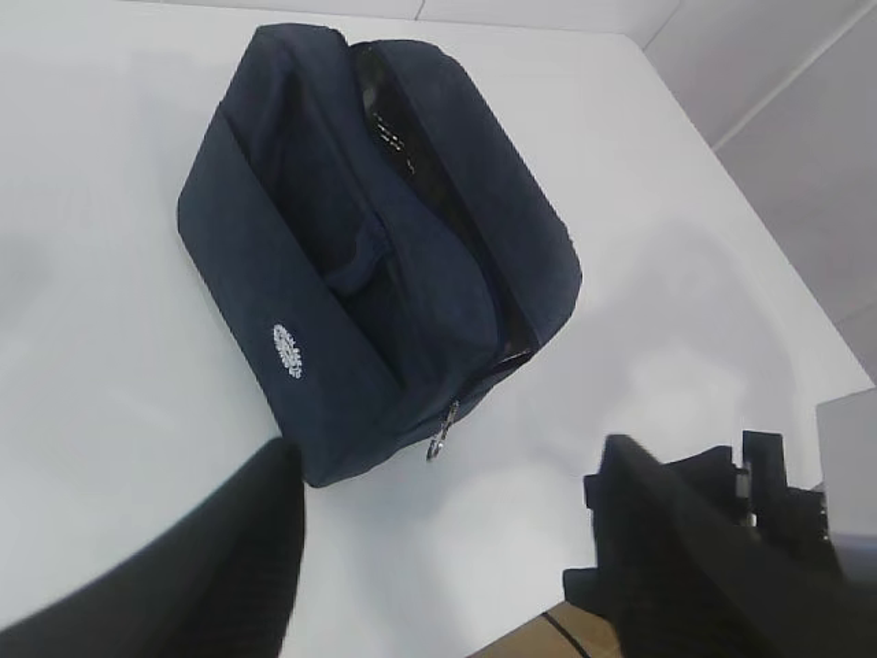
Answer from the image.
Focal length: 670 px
For the bag fabric seen at (381, 252) versus the zipper slider seen at (436, 444) in the camera frame, the vertical direction is up.
The gripper lines up with the bag fabric seen at (381, 252) by moving to the left.
